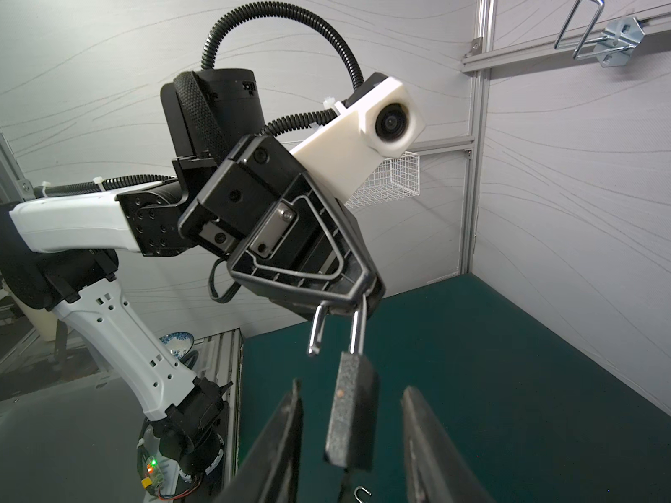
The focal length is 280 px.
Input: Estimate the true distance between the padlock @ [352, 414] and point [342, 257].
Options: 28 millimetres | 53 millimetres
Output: 53 millimetres
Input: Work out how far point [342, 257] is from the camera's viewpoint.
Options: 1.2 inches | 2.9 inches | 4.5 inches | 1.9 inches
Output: 4.5 inches
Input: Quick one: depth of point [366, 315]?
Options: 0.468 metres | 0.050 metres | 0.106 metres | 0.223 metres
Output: 0.106 metres
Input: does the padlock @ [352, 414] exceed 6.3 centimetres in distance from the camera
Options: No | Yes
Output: Yes
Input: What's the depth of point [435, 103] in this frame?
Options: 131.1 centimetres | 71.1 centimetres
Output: 71.1 centimetres
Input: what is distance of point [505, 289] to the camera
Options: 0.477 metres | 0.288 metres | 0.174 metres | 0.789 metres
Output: 0.789 metres
